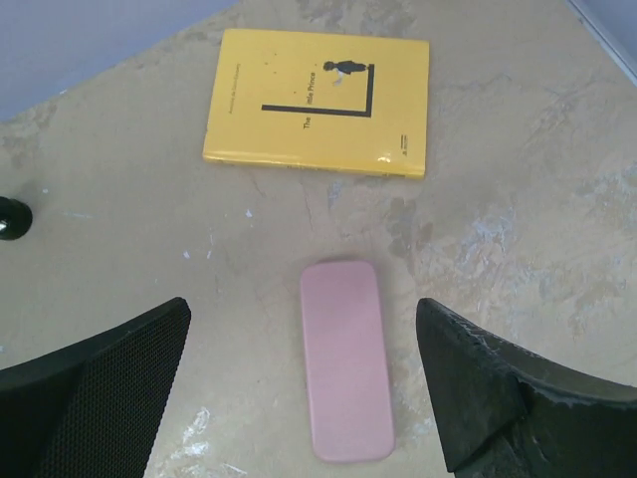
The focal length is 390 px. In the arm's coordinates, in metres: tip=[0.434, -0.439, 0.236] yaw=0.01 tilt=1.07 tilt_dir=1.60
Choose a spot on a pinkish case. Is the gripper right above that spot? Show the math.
Pinkish case: at (345, 360)
Where the gripper would land: (322, 325)
Gap right in the image ~ 0.020 m
Gap up in the image ~ -0.031 m
Image right, in the arm's axes = (cos(yaw), sin(yaw)) = (cos(0.01), sin(0.01)) = (1.000, 0.010)
Image up, in the arm's axes = (-sin(yaw), cos(yaw)) = (-0.010, 1.000)
Move = gap right * image right + gap up * image up = 0.020 * (1.000, 0.010) + (-0.031) * (-0.010, 1.000) = (0.020, -0.031) m
Target = tip + move = (0.434, -0.439) + (0.020, -0.031) = (0.454, -0.470) m
Length of the move = sqrt(0.020**2 + (-0.031)**2) = 0.037 m
Lined up (within 0.02 m)? 0.037 >= 0.02, so no
